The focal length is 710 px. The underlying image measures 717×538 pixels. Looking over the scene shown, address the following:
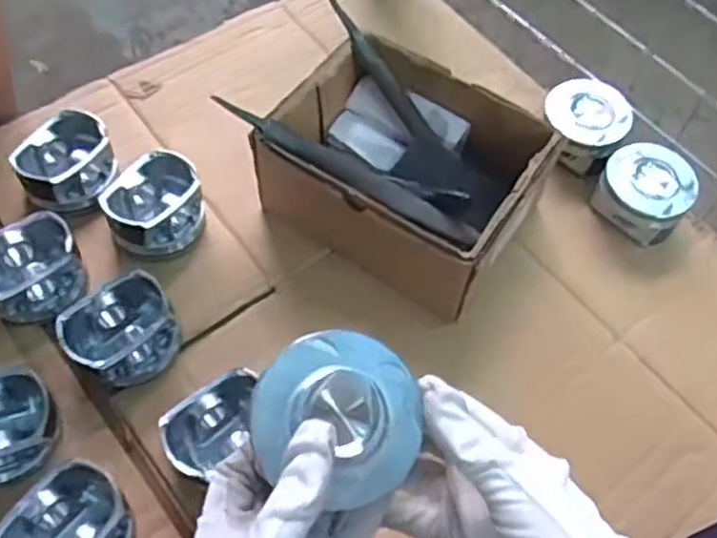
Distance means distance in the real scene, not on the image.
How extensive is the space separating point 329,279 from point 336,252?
0.03 meters

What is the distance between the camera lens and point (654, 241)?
1.953 feet

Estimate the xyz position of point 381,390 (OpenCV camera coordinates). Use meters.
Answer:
(0.010, 0.054, 0.314)

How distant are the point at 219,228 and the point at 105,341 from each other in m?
0.13

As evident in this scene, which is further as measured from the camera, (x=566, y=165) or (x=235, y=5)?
(x=235, y=5)

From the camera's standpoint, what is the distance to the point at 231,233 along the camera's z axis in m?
0.60

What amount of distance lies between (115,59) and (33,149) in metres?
0.42

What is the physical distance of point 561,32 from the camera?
63.2cm

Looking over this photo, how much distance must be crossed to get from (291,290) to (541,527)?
334mm

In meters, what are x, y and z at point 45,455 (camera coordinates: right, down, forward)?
(-0.212, 0.126, 0.491)

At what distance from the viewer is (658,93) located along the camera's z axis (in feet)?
1.96

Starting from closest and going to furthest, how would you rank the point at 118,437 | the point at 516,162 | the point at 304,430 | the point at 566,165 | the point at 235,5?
the point at 304,430 → the point at 118,437 → the point at 516,162 → the point at 566,165 → the point at 235,5

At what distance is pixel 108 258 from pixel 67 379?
0.10 m

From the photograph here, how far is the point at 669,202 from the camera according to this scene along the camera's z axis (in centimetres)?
57.2

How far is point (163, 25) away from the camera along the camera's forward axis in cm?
98.6

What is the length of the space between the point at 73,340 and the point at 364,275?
0.23m

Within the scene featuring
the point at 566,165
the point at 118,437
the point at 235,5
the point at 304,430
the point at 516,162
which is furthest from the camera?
the point at 235,5

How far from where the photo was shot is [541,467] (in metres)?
0.32

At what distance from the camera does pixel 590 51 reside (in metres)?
0.62

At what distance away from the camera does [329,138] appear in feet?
1.99

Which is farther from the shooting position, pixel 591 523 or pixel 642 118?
pixel 642 118

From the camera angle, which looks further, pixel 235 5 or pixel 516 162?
pixel 235 5

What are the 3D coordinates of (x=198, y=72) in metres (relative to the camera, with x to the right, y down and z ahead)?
(-0.150, -0.185, 0.679)
